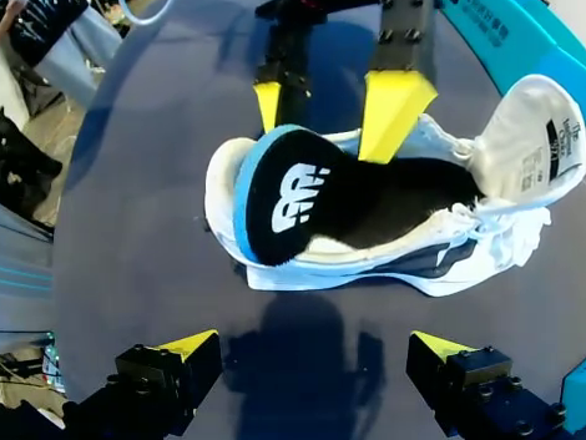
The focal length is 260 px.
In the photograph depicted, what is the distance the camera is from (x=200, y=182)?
243mm

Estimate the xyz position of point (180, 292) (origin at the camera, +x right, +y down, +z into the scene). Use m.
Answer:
(-0.102, 0.062, 0.213)

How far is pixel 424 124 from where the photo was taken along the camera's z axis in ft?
0.39

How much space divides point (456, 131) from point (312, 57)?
19.9 centimetres

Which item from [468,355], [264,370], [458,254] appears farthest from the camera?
[264,370]

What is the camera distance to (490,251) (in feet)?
0.51

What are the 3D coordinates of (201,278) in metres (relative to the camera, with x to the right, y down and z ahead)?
(-0.081, 0.050, 0.216)

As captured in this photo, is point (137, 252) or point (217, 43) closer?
point (137, 252)

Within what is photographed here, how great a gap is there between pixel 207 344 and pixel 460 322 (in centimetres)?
21.8

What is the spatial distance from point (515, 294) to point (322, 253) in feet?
0.76

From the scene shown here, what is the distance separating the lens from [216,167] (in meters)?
0.11

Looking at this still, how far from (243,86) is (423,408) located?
15.20 inches

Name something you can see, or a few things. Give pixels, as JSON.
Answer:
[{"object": "shoe", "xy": [524, 141]}]

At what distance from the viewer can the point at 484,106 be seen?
0.27m

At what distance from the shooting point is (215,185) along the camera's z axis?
111 mm

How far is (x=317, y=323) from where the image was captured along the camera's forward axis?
0.20m

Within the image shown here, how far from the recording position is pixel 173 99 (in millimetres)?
281

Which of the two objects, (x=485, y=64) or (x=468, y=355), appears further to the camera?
(x=485, y=64)
